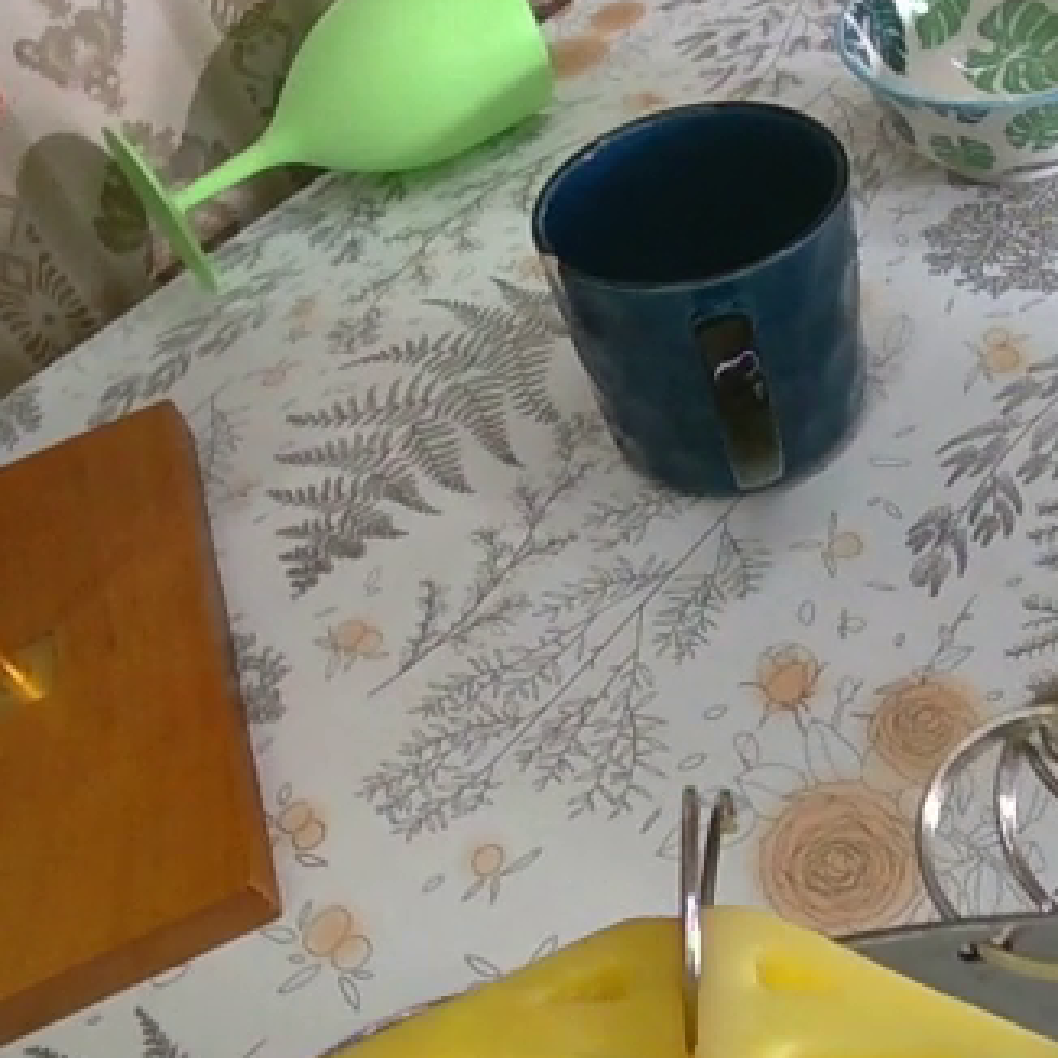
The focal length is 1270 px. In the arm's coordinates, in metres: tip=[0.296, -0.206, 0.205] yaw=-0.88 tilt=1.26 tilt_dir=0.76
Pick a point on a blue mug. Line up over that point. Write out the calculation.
Blue mug: at (696, 238)
Going straight down, the gripper lands: below the picture
Gap right in the picture ≈ -0.022 m
Gap up in the picture ≈ 0.301 m
Picture right, in the arm's axes = (cos(yaw), sin(yaw)) = (cos(-0.88), sin(-0.88)) = (0.637, -0.771)
Picture up, in the arm's axes = (-sin(yaw), cos(yaw)) = (0.771, 0.637)
Move = gap right × picture right + gap up × picture up = -0.022 × (0.637, -0.771) + 0.301 × (0.771, 0.637) = (0.218, 0.209) m
Goal = tip + move = (0.296, -0.206) + (0.218, 0.209) = (0.514, 0.003) m
Length of the move = √(0.218² + 0.209²) = 0.302 m
Lined up already (within 0.02 m)? 0.302 ≥ 0.02, so no
